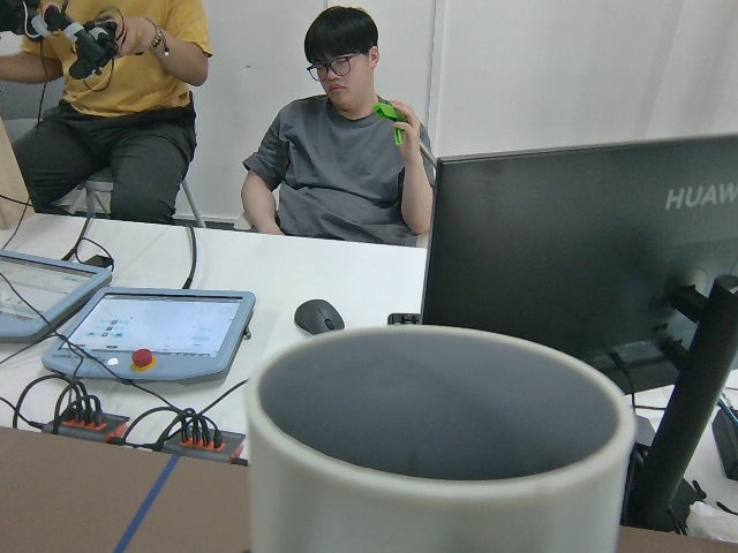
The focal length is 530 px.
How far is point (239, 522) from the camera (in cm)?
53.0
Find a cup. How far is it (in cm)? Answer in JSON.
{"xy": [406, 438], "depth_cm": 15.6}
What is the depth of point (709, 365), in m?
0.503
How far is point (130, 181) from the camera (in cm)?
141.5
